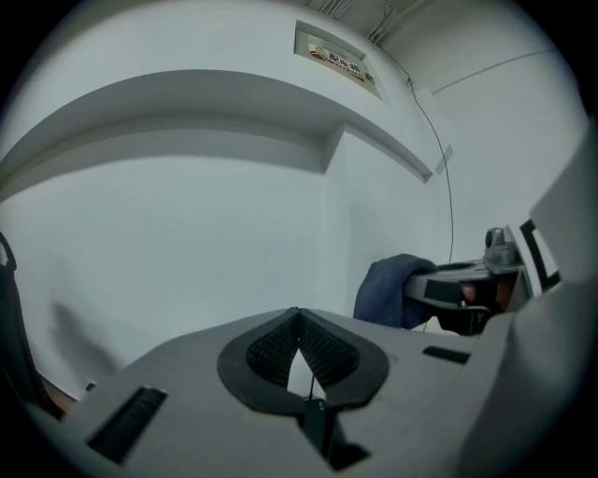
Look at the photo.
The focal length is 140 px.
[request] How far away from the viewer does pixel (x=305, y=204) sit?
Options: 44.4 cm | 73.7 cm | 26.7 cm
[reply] 44.4 cm
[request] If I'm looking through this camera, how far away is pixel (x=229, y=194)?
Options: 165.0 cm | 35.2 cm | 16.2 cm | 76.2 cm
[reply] 35.2 cm
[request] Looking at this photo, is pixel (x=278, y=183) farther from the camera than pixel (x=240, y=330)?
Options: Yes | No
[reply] Yes
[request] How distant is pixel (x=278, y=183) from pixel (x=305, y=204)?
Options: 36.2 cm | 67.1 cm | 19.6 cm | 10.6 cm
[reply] 10.6 cm
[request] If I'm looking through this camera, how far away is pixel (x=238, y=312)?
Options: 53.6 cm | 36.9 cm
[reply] 36.9 cm
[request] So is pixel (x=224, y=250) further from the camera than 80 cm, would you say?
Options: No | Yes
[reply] No
